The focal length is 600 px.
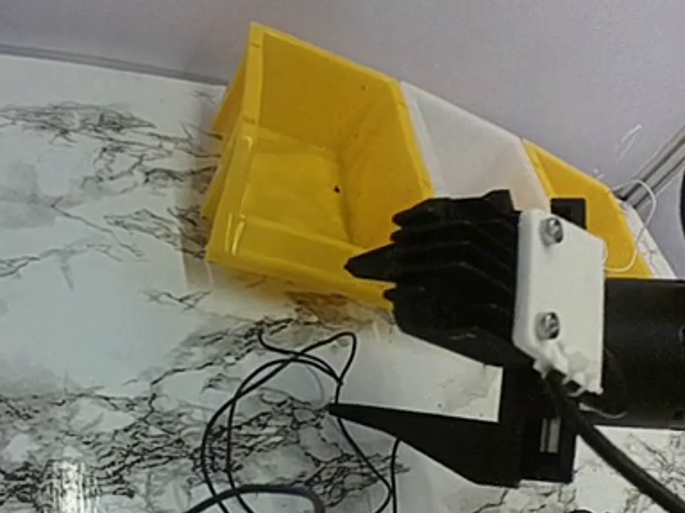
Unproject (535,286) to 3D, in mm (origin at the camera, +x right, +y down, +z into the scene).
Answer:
(47, 7, 143)

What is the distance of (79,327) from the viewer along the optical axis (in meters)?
0.27

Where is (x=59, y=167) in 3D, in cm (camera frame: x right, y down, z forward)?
(-16.8, -5.7, 33.4)

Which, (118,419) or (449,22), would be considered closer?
(118,419)

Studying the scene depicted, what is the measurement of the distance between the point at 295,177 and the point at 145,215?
126 mm

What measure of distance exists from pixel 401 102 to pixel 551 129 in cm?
33.6

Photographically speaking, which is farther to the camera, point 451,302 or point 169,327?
point 169,327

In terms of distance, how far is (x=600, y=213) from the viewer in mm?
525

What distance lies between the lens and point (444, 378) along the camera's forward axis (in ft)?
1.24

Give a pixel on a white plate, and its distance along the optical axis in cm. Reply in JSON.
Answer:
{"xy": [557, 301], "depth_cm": 15.0}

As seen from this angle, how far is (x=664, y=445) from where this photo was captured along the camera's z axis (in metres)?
0.47

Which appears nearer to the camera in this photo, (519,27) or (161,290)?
(161,290)

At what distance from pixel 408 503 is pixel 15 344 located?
0.712 ft

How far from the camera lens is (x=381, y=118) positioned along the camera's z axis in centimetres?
43.0

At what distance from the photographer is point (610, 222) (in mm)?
513

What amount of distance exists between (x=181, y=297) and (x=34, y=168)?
122mm

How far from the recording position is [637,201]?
82.8 centimetres

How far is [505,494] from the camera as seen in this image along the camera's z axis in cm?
34.0
